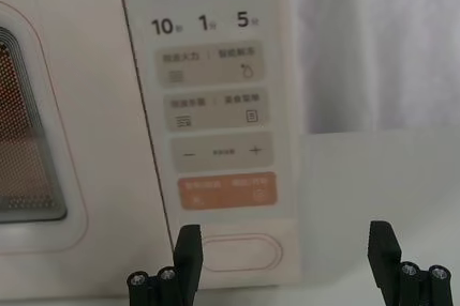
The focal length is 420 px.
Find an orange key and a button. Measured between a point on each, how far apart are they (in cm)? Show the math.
Orange key: at (228, 190), depth ≈ 25.2 cm
Button: at (241, 251), depth ≈ 26.8 cm
Gap across the image ≈ 4.3 cm
Depth gap = 26.8 − 25.2 = 1.6 cm
Distance = √(gap across the image² + depth gap²) = √(4.3² + 1.6²) = 4.6 cm
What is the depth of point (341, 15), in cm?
55.7
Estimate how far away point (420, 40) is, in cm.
56.1
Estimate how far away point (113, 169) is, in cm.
25.0
